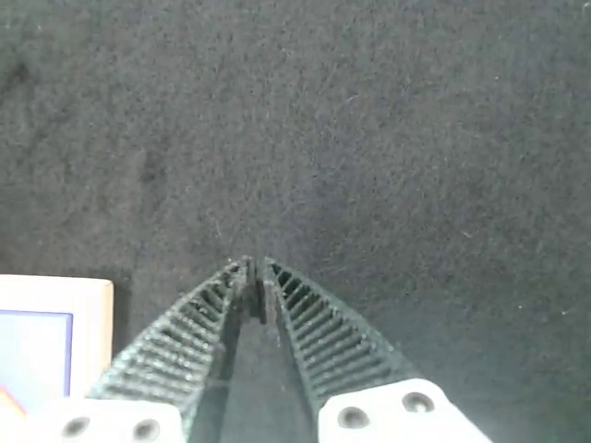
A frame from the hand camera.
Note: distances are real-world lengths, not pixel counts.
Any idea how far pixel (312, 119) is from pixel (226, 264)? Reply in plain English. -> The estimated distance from pixel (226, 264) to pixel (312, 119) is 0.059 m.
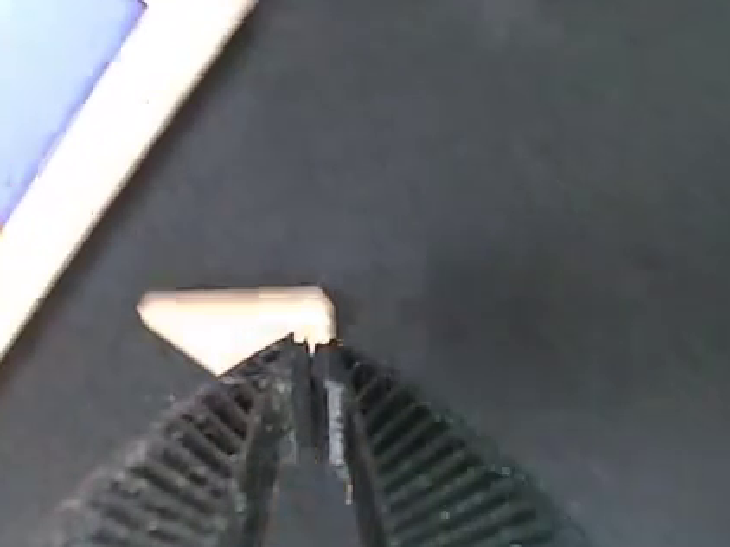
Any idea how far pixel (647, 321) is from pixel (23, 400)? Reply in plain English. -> The estimated distance from pixel (23, 400) to pixel (647, 321) is 0.130 m.
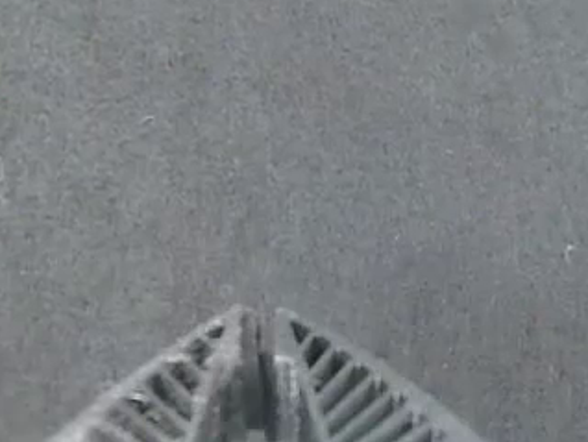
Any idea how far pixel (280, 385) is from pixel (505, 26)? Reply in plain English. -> The estimated distance from pixel (505, 26) to pixel (280, 385) is 0.122 m.
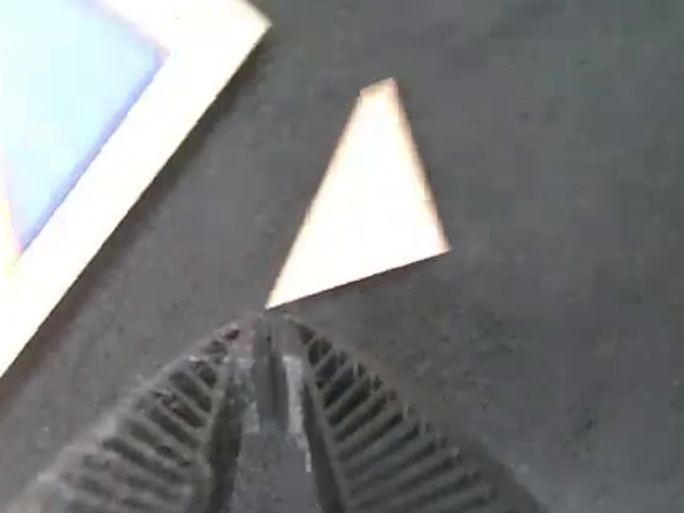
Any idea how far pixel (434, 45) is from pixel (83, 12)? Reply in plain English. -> The estimated distance from pixel (83, 12) to pixel (434, 45) is 0.066 m.
